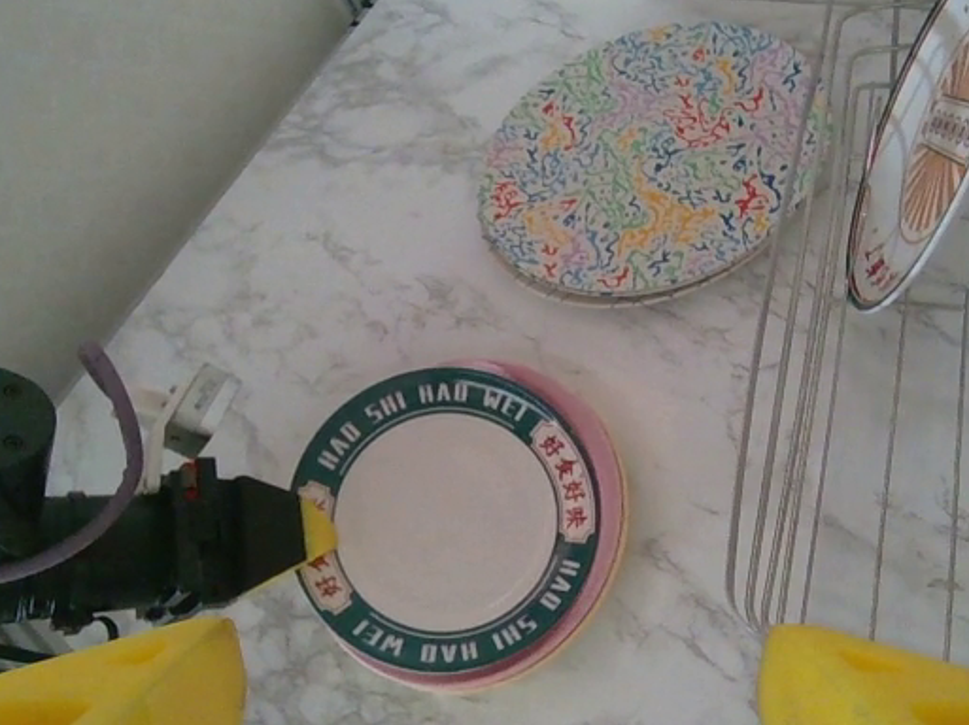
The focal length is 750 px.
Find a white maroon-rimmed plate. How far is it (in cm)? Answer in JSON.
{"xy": [943, 116], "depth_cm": 38.0}
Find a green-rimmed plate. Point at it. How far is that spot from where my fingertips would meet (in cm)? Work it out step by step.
Where the fingertips would meet: at (501, 659), depth ~ 9.3 cm
Green-rimmed plate: at (448, 474), depth ~ 47.7 cm
Forward = object depth - fingertip depth = 47.7 - 9.3 = 38.4 cm
Right of the fingertips ~ -3.1 cm
Down from the fingertips ~ 3.0 cm
Total distance = sqrt(forward**2 + right**2 + down**2) = sqrt(38.4**2 + (-3.1)**2 + 3.0**2) = 38.6 cm
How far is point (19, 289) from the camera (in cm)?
69.1
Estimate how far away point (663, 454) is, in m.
0.447
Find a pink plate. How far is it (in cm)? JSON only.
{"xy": [586, 423], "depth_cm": 44.2}
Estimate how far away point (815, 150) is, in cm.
47.5
